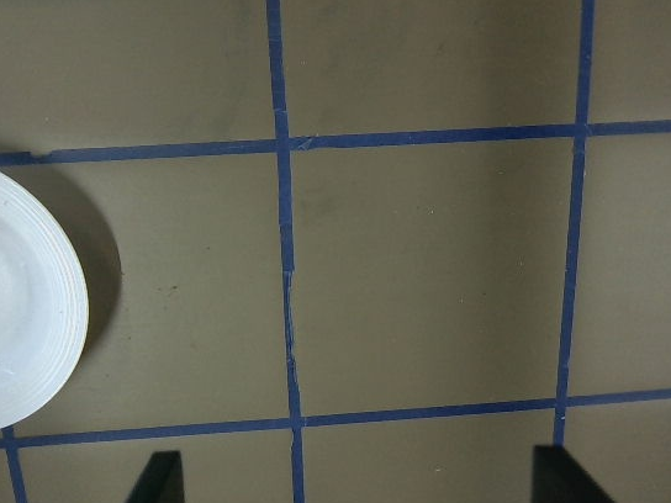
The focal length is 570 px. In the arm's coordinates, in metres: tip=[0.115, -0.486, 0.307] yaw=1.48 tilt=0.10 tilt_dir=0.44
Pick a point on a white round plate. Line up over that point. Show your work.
White round plate: at (0, 287)
Spot straight below the gripper: (307, 256)
Offset right in the image ≈ -0.243 m
Offset up in the image ≈ -0.017 m
Image right, in the arm's axes = (cos(yaw), sin(yaw)) = (cos(1.48), sin(1.48)) = (0.091, 0.996)
Image up, in the arm's axes = (-sin(yaw), cos(yaw)) = (-0.996, 0.091)
Move = offset right × image right + offset up × image up = -0.243 × (0.091, 0.996) + (-0.017) × (-0.996, 0.091) = (-0.005, -0.244) m
Target = tip + move = (0.115, -0.486) + (-0.005, -0.244) = (0.110, -0.730) m
Distance to move = √((-0.005)² + (-0.244)²) = 0.244 m
Already lined up (within 0.02 m)? 0.244 ≥ 0.02, so no
